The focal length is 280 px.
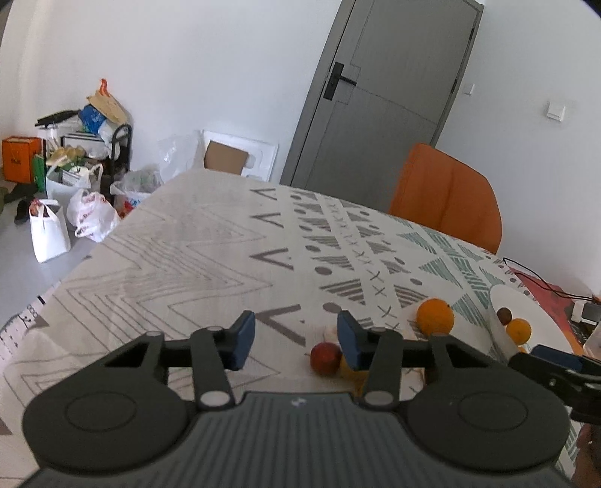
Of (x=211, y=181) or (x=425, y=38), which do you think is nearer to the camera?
(x=211, y=181)

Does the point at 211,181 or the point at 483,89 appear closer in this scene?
the point at 211,181

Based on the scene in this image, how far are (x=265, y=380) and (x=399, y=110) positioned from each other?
5.739 ft

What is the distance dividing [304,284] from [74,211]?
139.3 cm

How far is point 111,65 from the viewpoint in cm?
114.4

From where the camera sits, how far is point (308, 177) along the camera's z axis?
1696 mm

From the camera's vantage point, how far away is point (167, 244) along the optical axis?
0.827ft

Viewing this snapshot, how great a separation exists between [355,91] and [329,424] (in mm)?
1709

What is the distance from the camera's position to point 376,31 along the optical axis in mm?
1207

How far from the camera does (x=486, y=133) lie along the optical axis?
1.160m

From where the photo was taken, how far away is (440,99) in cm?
144.7

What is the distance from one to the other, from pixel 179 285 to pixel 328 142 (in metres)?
1.558

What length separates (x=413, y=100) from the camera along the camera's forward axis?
1.452 metres

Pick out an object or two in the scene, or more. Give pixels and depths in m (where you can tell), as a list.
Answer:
- grey door (388, 94): 1.434 m
- black cable (544, 285)
- yellow fruit (345, 370)
- small red fruit (325, 358): 0.182 m

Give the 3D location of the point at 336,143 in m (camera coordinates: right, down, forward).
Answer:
(0.231, -0.648, 1.593)

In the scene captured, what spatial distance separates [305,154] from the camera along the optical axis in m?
1.619

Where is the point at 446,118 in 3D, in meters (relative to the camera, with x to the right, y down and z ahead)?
(0.969, -0.873, 1.494)
